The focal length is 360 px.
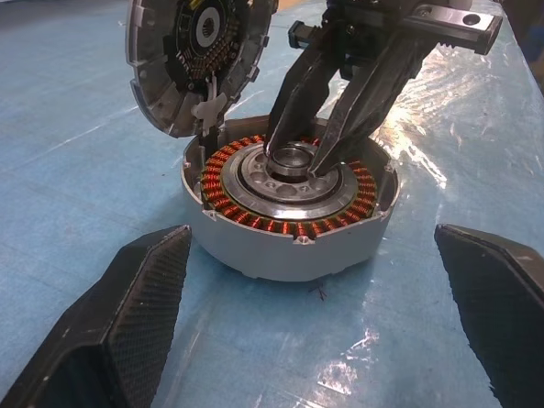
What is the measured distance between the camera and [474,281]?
0.082 metres

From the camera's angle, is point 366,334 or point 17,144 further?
point 17,144

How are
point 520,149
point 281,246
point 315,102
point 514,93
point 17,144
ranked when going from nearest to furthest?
point 281,246 < point 315,102 < point 17,144 < point 520,149 < point 514,93

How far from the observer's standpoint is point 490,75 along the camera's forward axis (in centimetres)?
39.1

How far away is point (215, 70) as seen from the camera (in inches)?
6.48

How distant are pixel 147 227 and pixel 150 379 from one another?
108mm

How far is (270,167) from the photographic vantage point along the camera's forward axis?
15.7cm

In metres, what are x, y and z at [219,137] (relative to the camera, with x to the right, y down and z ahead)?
(-0.026, -0.033, 0.179)

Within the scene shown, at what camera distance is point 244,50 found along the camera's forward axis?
0.579 ft

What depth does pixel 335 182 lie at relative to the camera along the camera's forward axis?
155mm

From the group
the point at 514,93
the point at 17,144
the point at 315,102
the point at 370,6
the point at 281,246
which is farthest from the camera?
the point at 514,93

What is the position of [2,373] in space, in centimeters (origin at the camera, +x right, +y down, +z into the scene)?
(-9.0, 5.6, 11.8)

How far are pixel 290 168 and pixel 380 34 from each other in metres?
0.072

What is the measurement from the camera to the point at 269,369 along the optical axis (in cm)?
12.5

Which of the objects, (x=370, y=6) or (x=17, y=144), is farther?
(x=17, y=144)

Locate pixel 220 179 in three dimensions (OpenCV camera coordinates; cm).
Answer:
(-2.2, -1.1, 15.7)

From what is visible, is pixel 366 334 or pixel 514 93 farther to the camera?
pixel 514 93

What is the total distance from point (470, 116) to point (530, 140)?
49 millimetres

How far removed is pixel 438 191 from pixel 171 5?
0.572 ft

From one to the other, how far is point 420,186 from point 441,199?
0.014 metres

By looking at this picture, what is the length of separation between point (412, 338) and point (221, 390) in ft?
0.244

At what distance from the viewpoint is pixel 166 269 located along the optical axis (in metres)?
0.084

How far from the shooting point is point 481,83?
1.203 ft
